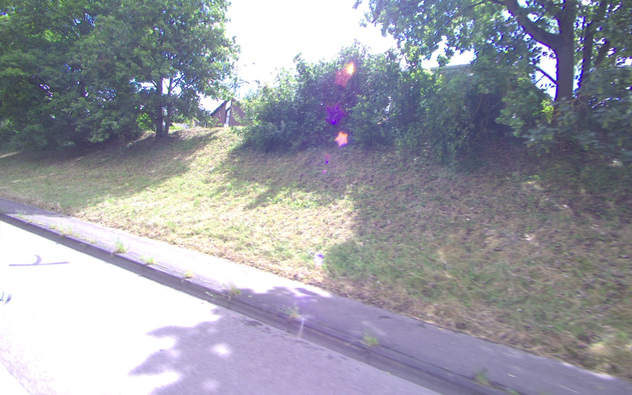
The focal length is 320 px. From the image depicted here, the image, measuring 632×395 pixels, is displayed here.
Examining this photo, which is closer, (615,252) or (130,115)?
(615,252)

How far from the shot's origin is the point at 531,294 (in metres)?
4.63

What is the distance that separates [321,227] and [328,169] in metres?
3.91

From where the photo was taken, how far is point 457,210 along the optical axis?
24.4 ft

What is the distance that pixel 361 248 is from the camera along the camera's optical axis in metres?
6.45

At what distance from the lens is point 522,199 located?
742 cm

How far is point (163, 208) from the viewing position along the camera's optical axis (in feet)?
31.8

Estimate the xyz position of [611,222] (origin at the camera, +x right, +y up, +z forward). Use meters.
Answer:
(5.60, -0.29, 6.19)

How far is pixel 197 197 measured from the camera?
10.5 m

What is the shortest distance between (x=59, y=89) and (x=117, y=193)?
37.7 ft

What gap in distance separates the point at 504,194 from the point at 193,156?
44.3 ft

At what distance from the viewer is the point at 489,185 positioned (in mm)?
8186

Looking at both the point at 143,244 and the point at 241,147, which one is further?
the point at 241,147

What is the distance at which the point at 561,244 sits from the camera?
5685 millimetres

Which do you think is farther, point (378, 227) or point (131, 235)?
point (131, 235)

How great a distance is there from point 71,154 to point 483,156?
78.6 feet

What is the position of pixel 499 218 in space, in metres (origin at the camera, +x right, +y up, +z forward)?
(3.80, -0.24, 6.80)

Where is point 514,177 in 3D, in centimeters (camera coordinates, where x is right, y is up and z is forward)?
(502, 71, 828)

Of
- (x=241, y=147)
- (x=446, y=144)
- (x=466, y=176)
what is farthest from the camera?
(x=241, y=147)

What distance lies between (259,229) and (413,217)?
358cm

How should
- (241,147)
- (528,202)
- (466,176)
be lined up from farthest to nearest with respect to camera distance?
(241,147), (466,176), (528,202)

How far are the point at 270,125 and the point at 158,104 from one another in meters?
7.88

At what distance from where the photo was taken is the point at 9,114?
22.0m
